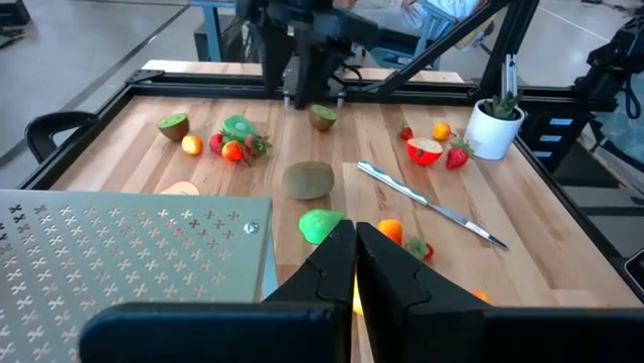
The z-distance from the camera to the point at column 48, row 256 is 19 centimeters.
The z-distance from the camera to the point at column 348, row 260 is 8 centimeters.
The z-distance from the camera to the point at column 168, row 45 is 323 centimeters.
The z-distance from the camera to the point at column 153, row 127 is 57 centimeters.
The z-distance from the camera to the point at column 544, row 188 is 49 centimeters.
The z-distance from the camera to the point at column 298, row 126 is 59 centimeters.
